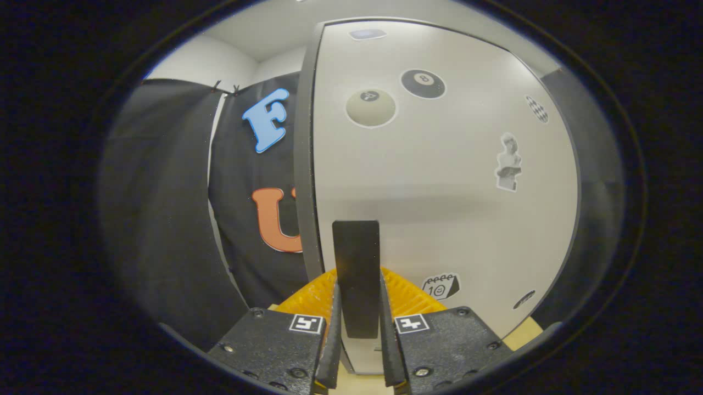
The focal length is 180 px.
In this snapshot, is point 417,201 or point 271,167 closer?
point 417,201

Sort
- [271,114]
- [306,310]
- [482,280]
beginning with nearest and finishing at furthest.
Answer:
[306,310], [482,280], [271,114]

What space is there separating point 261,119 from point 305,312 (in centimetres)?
91.1

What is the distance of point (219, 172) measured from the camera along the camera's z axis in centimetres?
70.7

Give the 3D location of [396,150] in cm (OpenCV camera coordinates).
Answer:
(3.7, -5.2, 15.7)

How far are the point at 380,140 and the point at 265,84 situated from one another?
1010 millimetres

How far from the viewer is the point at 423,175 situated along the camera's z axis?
154 mm

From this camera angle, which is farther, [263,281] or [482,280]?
[263,281]

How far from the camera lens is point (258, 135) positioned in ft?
2.265

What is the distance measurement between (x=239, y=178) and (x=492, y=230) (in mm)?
915

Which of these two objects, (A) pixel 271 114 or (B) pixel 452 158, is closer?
(B) pixel 452 158

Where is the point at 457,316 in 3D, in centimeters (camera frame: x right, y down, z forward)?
(5.0, 6.6, 5.6)

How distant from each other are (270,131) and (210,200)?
0.540 metres

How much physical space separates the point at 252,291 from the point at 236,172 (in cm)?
74.9

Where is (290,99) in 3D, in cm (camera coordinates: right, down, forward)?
(-31.7, -54.7, 67.1)

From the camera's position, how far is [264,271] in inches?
28.53

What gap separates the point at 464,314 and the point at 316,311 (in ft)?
0.266

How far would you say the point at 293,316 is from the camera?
64 mm

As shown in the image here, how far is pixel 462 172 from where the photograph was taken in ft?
0.488

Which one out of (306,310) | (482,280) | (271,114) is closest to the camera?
(306,310)

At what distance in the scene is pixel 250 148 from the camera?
697mm

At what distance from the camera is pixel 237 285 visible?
2.444 ft

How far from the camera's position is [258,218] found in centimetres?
70.9
